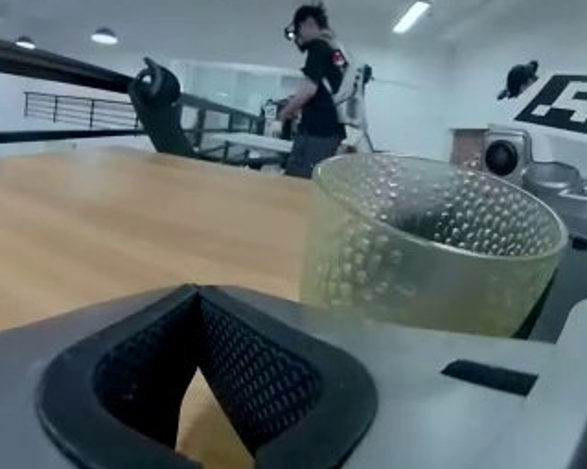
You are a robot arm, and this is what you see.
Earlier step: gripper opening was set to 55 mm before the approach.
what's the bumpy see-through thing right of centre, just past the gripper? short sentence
It's a textured cup with a yellowish tint.
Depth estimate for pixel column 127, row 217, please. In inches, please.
11.9 inches.
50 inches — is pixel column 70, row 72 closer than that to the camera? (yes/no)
Yes.
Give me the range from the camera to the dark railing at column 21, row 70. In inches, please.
15.0 inches.
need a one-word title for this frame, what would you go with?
Workshop
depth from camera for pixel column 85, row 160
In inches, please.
19.1 inches.
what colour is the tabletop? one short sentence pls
The tabletop is a light wood brown.
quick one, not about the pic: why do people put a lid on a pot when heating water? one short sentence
A lid keeps the heat in so the water boils faster.
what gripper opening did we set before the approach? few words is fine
55 mm
